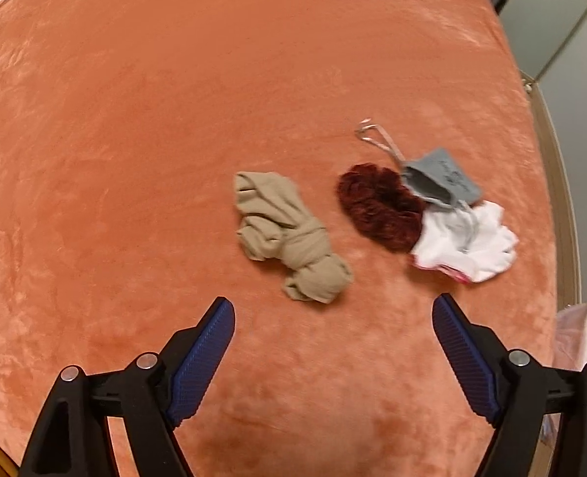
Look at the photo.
**In terms of depth, which comes first from the camera: pixel [486, 385] or pixel [196, 450]?**
pixel [486, 385]

**In this photo, does pixel [565, 98] lie less than 0.7m from the point the shot was taken from?**
no

**How far does the camera sit from pixel [370, 64]?**
0.349m

**Who's closer to the camera, pixel [159, 359] or pixel [452, 146]?**
pixel [159, 359]

**Is pixel [292, 77] at less than 0.2m from the camera?**
no

**How far is pixel [159, 359] located from pixel [565, 98]?**
1.993m

